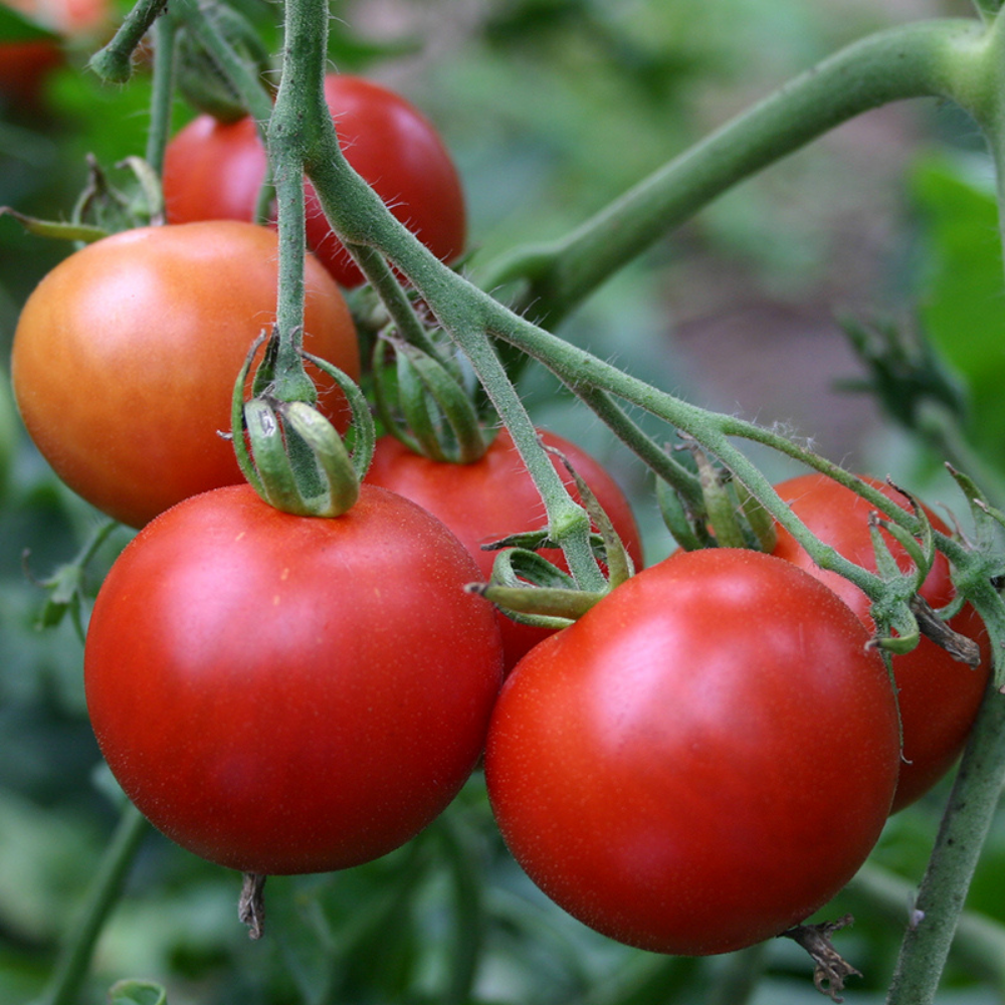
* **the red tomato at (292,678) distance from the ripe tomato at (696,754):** 5.8 cm
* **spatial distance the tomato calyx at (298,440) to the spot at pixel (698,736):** 7.3 cm
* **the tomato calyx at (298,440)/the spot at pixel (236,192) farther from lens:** the spot at pixel (236,192)
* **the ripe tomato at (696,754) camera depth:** 24.8 cm
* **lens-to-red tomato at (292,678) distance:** 25.2 cm
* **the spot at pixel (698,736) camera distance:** 24.9 cm
